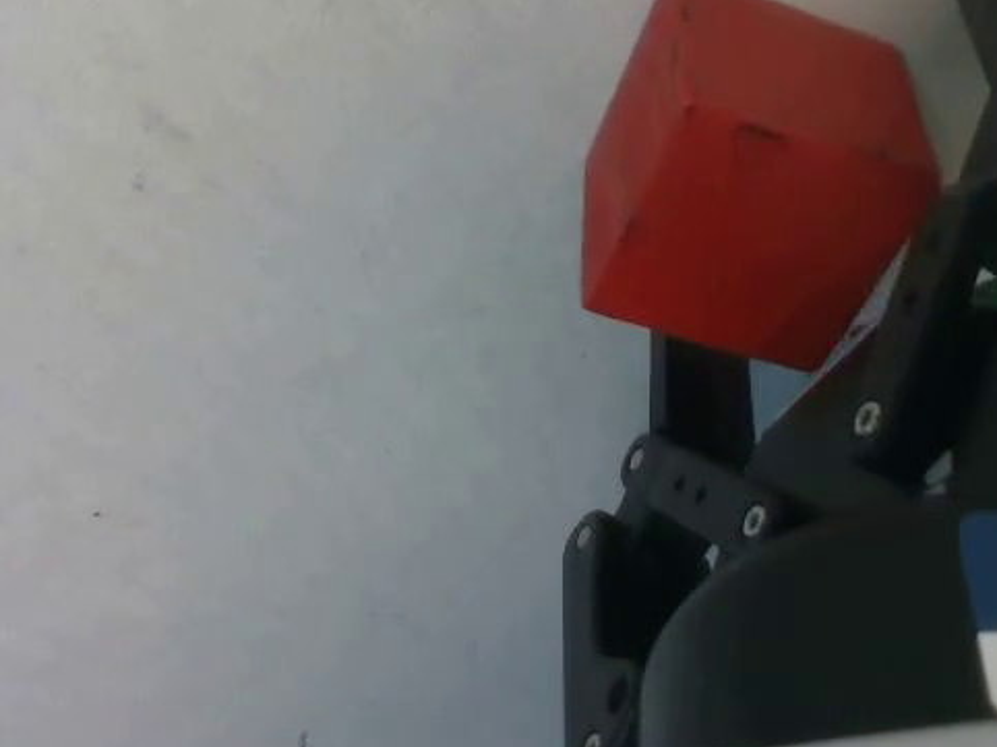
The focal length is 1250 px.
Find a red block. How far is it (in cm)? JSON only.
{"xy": [751, 199], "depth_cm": 21.3}
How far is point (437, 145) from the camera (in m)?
0.261
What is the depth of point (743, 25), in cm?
22.8
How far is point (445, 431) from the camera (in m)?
0.318
